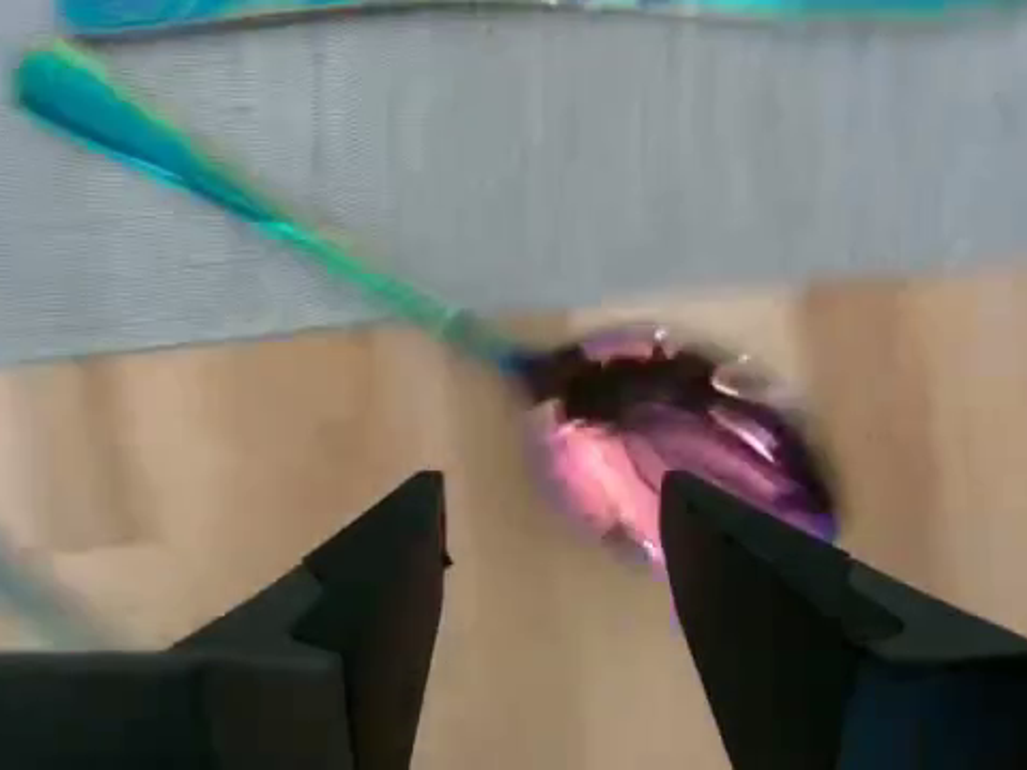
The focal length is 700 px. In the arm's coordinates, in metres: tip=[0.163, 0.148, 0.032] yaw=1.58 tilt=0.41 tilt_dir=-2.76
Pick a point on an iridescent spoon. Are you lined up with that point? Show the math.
Iridescent spoon: pixel (653, 405)
Going straight down, the gripper lands at: (575, 477)
Error right in the picture ~ 0.016 m
Error up in the picture ~ 0.016 m
Picture right, in the arm's axes = (cos(yaw), sin(yaw)) = (cos(1.58), sin(1.58)) = (-0.009, 1.000)
Picture up, in the arm's axes = (-sin(yaw), cos(yaw)) = (-1.000, -0.009)
Move = error right * picture right + error up * picture up = 0.016 * (-0.009, 1.000) + 0.016 * (-1.000, -0.009) = (-0.016, 0.016) m
New position = tip + move = (0.163, 0.148) + (-0.016, 0.016) = (0.147, 0.164) m
Distance to move = sqrt((-0.016)**2 + 0.016**2) = 0.023 m
Lined up (within 0.02 m)? 0.023 >= 0.02, so no
